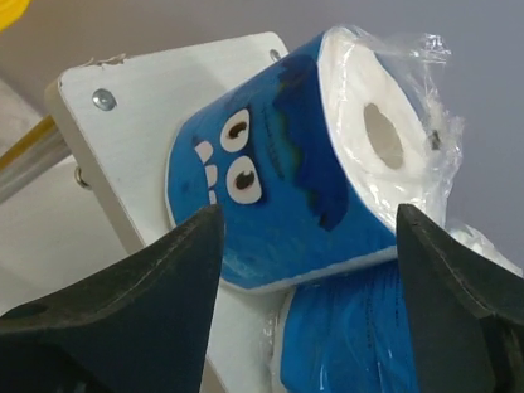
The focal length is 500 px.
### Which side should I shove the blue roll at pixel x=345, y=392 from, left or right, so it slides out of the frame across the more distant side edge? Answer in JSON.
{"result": "right"}

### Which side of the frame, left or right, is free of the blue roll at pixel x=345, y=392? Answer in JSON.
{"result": "left"}

